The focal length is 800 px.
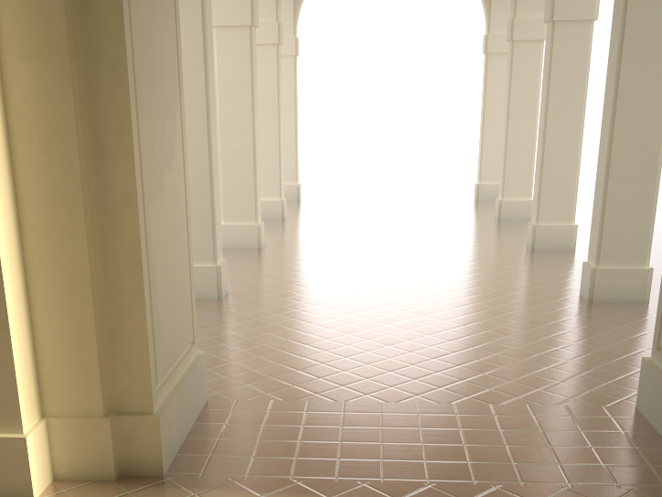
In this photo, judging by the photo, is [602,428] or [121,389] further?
[602,428]

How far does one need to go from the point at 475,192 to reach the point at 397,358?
1431 cm

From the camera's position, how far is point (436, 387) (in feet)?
22.6

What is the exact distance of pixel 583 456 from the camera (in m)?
5.45

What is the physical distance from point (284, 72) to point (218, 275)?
1185 cm

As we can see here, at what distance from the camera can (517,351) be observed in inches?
314

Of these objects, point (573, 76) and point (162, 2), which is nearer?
point (162, 2)

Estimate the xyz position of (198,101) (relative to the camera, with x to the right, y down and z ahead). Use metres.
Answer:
(-1.58, -1.73, 9.93)

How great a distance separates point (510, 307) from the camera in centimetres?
980

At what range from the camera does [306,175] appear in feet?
98.6

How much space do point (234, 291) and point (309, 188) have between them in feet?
48.0

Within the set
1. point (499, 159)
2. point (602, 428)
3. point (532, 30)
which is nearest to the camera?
point (602, 428)

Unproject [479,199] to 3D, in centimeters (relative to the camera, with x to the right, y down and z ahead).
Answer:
(385, -124, 2137)

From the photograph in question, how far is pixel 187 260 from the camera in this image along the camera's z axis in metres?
6.17

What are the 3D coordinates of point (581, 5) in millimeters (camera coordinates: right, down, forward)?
(3854, -3663, 13196)

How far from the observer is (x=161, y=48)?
552cm

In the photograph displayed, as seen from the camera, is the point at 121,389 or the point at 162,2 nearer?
the point at 121,389

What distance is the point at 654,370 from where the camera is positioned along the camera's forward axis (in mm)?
6062

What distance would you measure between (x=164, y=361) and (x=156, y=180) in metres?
1.20

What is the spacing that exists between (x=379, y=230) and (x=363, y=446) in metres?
10.8

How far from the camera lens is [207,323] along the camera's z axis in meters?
9.05

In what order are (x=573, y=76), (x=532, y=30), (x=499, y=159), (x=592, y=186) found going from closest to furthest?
(x=573, y=76) → (x=532, y=30) → (x=499, y=159) → (x=592, y=186)

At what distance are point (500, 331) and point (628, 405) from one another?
2.33m
